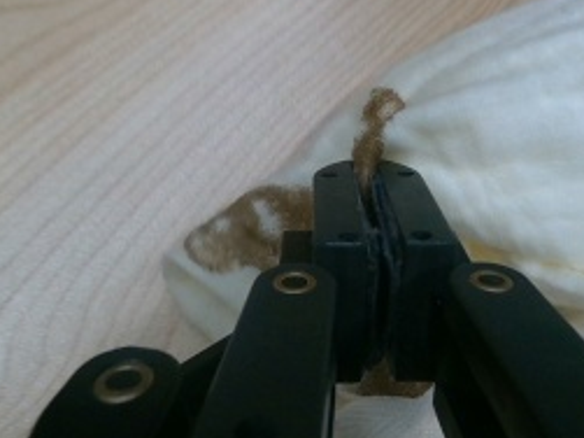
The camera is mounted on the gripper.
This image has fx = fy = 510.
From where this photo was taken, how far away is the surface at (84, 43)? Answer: About 139 mm
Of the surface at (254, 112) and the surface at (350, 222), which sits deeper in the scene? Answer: The surface at (254, 112)
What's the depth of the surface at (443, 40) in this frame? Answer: About 139 mm
